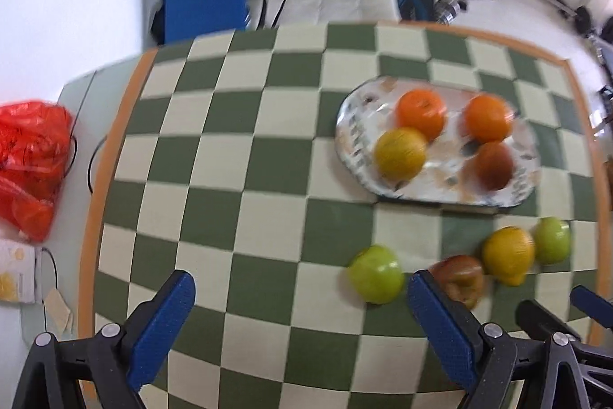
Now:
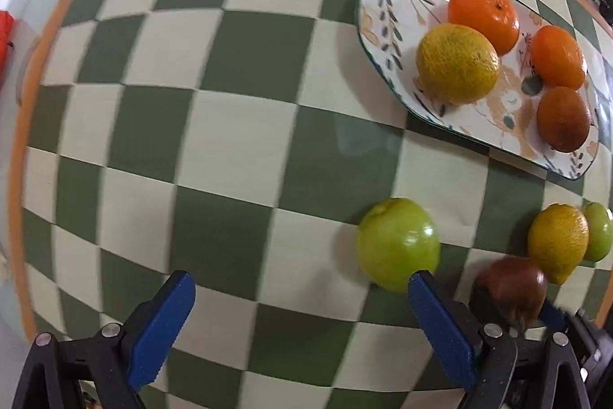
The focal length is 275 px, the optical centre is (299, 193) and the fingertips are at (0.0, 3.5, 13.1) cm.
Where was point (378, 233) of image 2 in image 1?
[361, 266]
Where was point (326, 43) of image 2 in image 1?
[321, 154]
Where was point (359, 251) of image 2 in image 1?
[354, 281]
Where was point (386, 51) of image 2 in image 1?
[357, 155]
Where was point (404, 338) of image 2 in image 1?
[399, 346]
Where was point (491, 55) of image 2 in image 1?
[417, 145]
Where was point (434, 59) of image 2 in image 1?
[381, 157]
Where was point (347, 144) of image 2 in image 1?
[340, 217]
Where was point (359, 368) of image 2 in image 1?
[369, 373]
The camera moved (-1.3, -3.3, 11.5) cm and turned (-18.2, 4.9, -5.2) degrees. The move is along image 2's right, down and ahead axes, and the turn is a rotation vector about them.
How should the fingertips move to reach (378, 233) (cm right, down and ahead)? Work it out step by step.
Match in image 1: (361, 266)
Lens distortion: too large to triangulate
Depth ≈ 15.1 cm
Right of the camera = (x - centre x) * depth / focal length = (378 - 299) * 15.1 / 275 = 4.3 cm
Down from the camera = (y - centre y) * depth / focal length = (233 - 193) * 15.1 / 275 = 2.2 cm
Offset = (right, down, depth) - fingertips = (4.3, 2.2, 15.1) - (0.0, 3.5, 13.1) = (4.3, -1.3, 2.0) cm
Between the fingers? no
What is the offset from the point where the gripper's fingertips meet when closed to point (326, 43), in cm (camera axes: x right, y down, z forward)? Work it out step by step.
Match in image 1: (321, 154)
Lens distortion: too large to triangulate
Depth ≈ 18.6 cm
Right of the camera ≈ 2.0 cm
Down from the camera ≈ -11.4 cm
Offset = (right, down, depth) - fingertips = (2.0, -11.4, 18.6) - (0.0, 3.5, 13.1) = (2.0, -14.9, 5.5) cm
Between the fingers? no
